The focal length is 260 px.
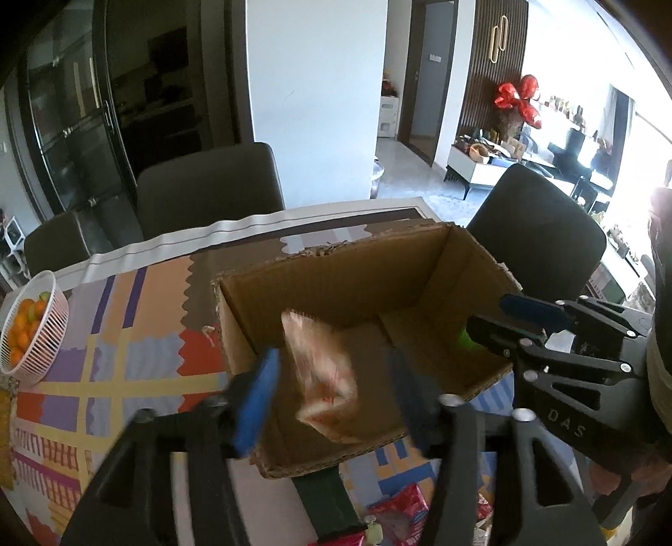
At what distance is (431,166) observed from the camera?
244.3cm

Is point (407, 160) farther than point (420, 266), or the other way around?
point (407, 160)

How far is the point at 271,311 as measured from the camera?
0.234 meters

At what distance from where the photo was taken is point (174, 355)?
0.969 ft

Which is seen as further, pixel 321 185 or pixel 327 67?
pixel 321 185

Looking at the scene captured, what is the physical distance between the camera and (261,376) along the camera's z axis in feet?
0.321

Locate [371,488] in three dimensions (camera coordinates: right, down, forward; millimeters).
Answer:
(40, 211, 206)

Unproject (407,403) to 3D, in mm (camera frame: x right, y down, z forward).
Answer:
(27, 43, 85)

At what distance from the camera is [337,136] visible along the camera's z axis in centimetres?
110.6

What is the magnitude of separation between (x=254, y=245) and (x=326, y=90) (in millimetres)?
933

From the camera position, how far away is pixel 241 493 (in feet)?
0.636

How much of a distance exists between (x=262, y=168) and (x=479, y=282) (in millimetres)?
519

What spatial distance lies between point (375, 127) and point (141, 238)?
5.122ft

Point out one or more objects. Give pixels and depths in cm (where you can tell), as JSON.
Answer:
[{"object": "pale pink snack packet", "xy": [324, 370]}, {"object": "open cardboard box", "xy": [319, 269], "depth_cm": 21.6}, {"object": "dark green strip", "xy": [324, 500], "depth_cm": 19.0}]

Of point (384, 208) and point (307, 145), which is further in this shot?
point (307, 145)

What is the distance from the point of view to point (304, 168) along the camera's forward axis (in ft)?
3.925

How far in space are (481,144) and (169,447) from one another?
2.467 metres

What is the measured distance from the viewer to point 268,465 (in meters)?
0.117
